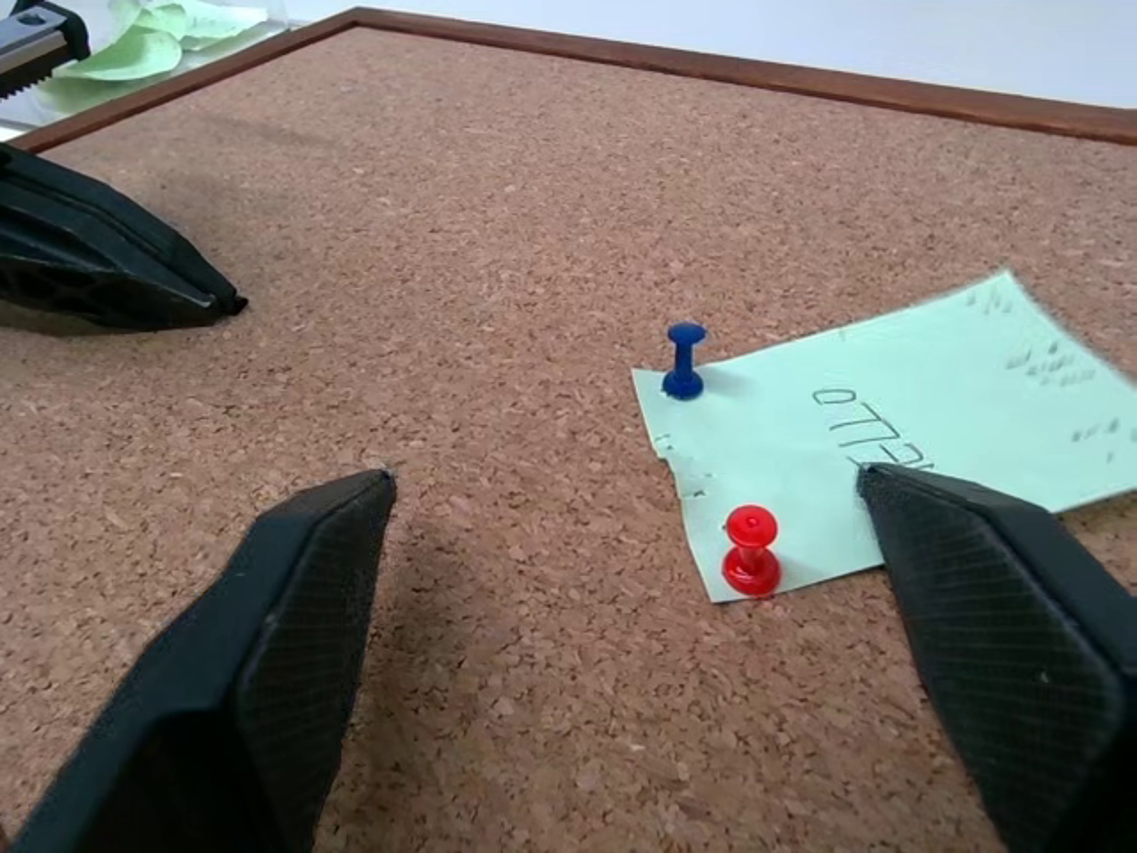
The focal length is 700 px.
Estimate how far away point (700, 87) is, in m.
0.236
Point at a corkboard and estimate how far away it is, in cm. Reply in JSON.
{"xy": [445, 214], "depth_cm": 18.7}
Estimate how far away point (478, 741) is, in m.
0.088
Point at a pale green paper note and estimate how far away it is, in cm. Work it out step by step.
Position in the image: (906, 436)
Edges: (677, 489), (1120, 371)
Apparent size = sqrt((1120 - 677)**2 + (489 - 371)**2) = 458 px
True size ~ 7.8 cm
Distance = focal length * true size / apparent size = 700 * 7.8 / 458 = 11.9 cm
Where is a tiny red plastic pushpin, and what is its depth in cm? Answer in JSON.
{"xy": [748, 550], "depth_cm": 9.3}
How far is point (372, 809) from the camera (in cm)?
8.4
